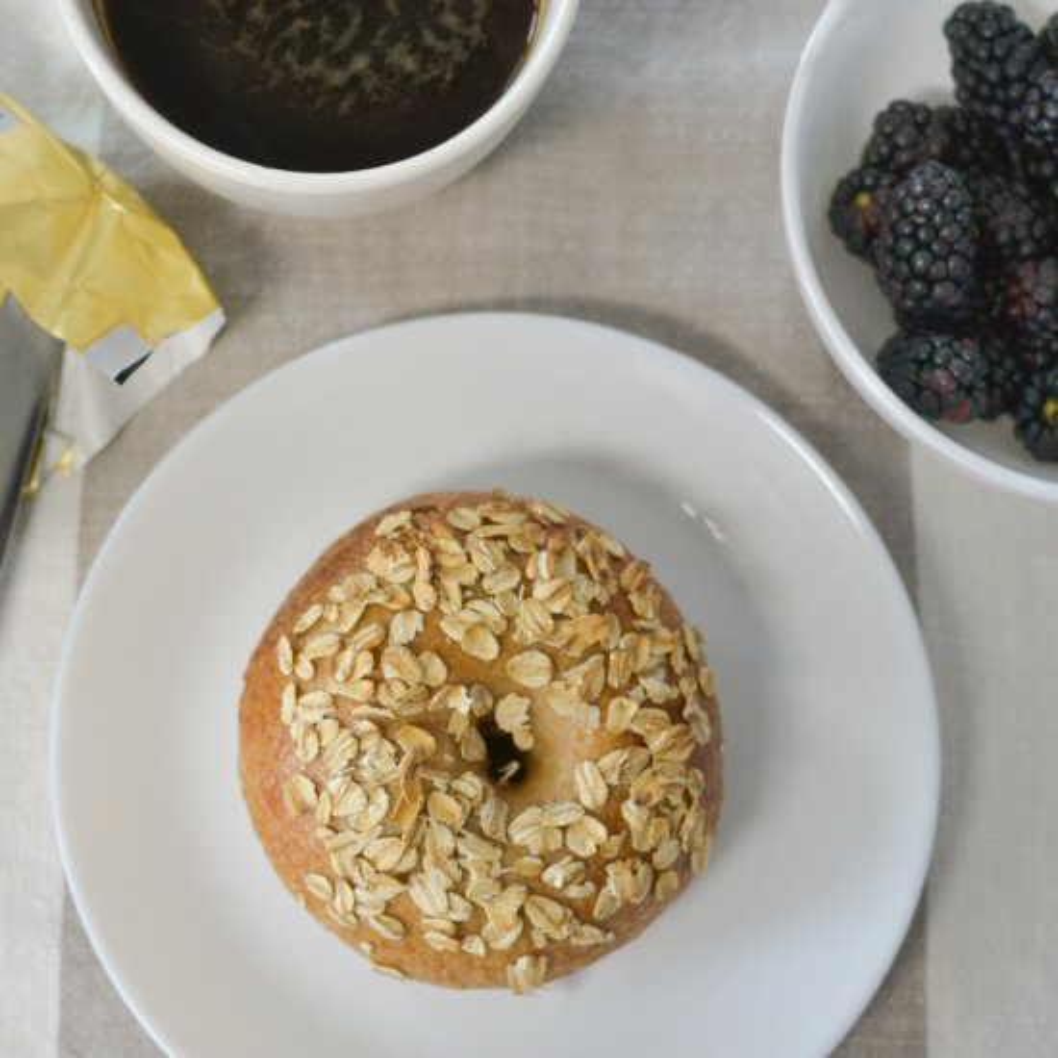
Query: How wide is the bagel at 481,743, so I know how far to open the claw? Round it. Reply in plain English.
Result: Something like 4in.
Query: If I drew a straight line from the bagel at 481,743 to the blackberry at 928,249, how long would it be? Round it. Reply in plain English.
Result: Roughly 5in in a straight line.
Query: The blackberry at 928,249 less wide than 2in?
Result: yep
